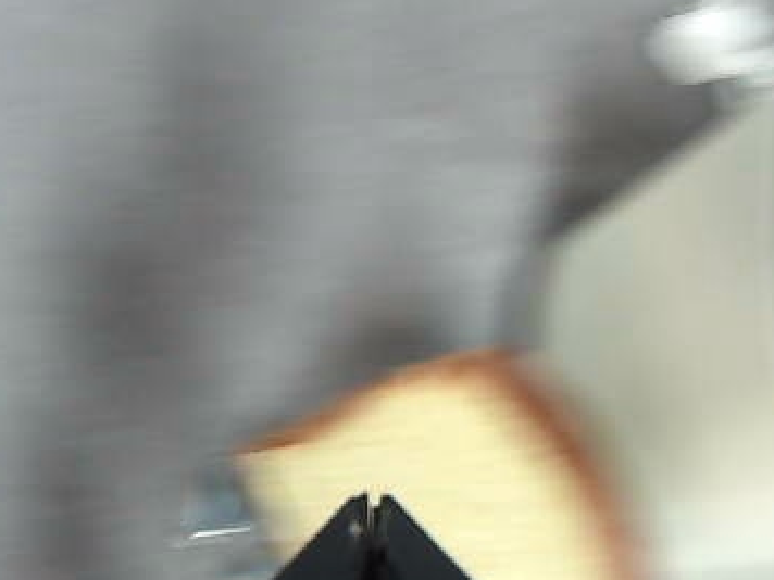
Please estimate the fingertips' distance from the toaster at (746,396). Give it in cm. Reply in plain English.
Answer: Around 15.5cm to the toaster at (746,396).
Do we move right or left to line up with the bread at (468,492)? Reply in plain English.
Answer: I'm going with right.
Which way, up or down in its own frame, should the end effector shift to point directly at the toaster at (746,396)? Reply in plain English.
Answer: You'd move down.
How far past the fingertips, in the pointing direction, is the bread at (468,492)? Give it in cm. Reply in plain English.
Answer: 11.8cm or so.
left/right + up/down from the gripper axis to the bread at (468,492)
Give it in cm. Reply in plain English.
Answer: Move 2.6cm to the right and 6.2cm down.
